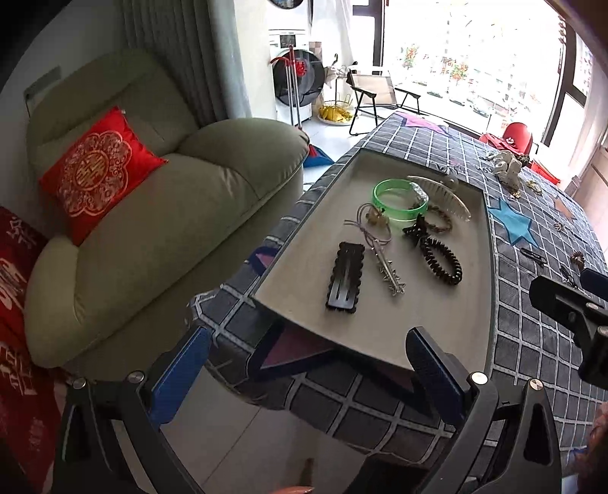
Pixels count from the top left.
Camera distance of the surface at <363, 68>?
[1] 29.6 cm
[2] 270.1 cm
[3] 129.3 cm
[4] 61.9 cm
3
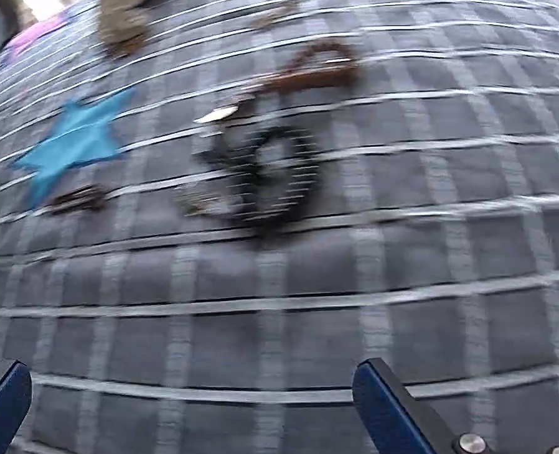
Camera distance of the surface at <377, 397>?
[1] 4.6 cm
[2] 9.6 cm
2
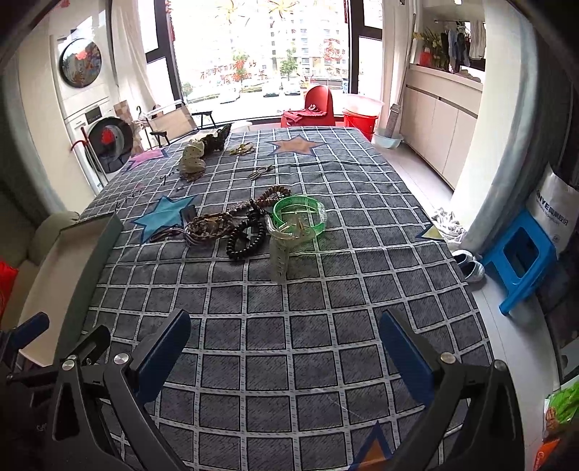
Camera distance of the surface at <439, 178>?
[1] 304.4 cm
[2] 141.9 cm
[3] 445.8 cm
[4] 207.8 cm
2
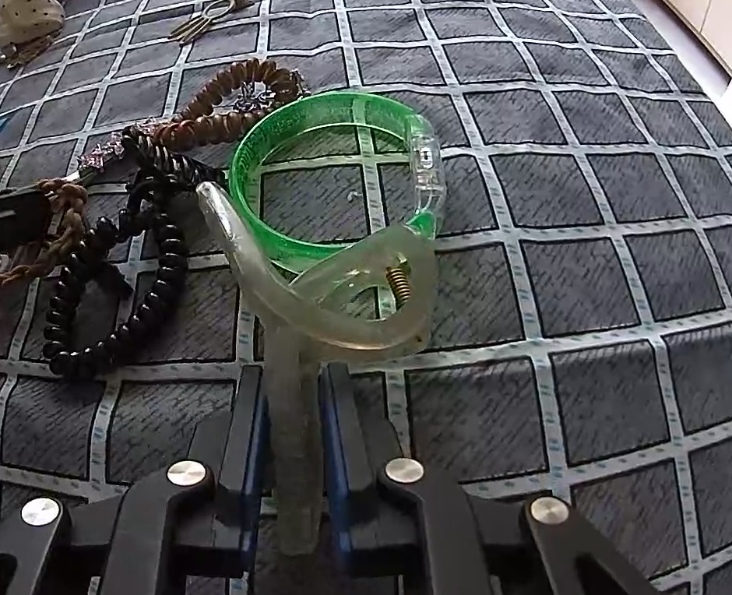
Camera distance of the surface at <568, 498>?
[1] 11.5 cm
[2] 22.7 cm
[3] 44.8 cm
1
